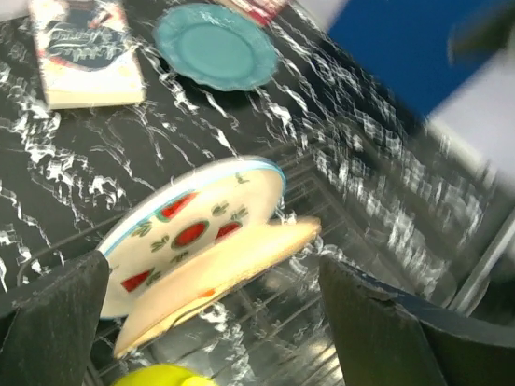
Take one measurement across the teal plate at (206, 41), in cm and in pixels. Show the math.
True span ≈ 20.5 cm
Opposite edges: (160, 19), (271, 75)
Span in pixels = √((271 − 160)² + (75 − 19)²) = 124 px
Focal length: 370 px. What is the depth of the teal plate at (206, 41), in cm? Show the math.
Depth = focal length × true span ÷ span in pixels = 370 × 20.5 ÷ 124 = 61.2 cm
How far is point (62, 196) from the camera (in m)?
0.431
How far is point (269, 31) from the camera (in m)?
0.691
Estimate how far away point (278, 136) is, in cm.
56.6
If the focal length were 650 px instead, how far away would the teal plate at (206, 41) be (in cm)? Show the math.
Depth = focal length × true span ÷ span in pixels = 650 × 20.5 ÷ 124 = 107.5 cm
